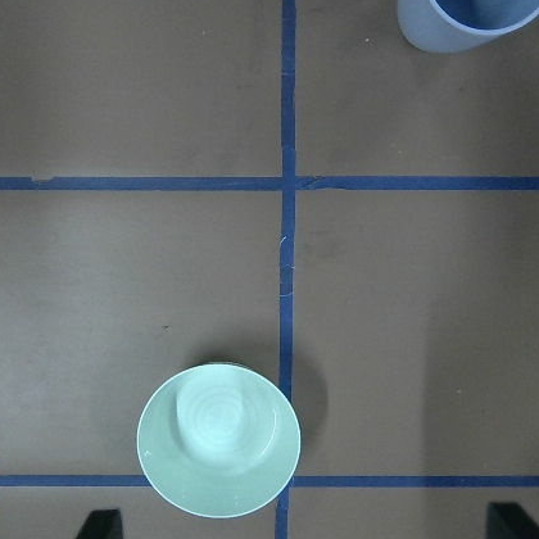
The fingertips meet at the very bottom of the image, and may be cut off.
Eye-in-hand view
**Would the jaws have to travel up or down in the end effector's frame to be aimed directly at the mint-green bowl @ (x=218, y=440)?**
down

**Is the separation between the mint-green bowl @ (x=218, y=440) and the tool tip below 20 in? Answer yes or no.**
yes

